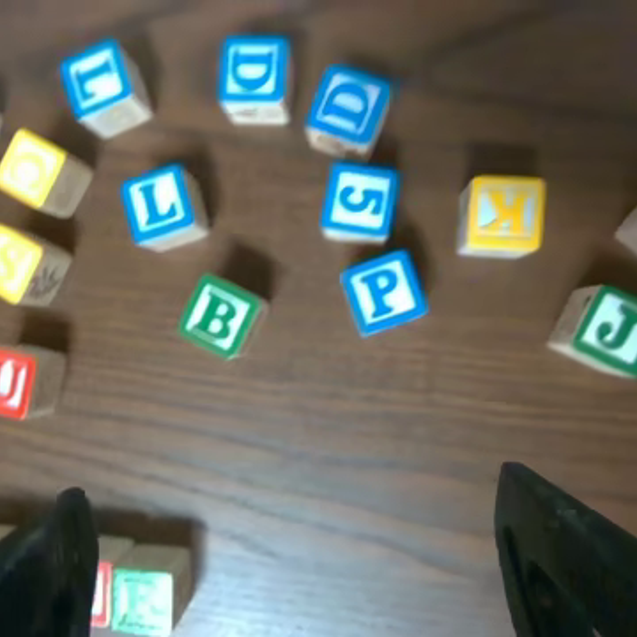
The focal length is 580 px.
> Suppose the yellow cube at (22,266) stays put and the yellow-faced cube at (501,200) is blown away from it. Would the yellow-faced cube at (501,200) drift to the right in the photo? Return JSON.
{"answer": "yes"}
> In a left-right flipped copy of this picture, which side would the yellow cube at (22,266) be on relative to the yellow-faced cube at (501,200), right or left? Return JSON.
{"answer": "right"}
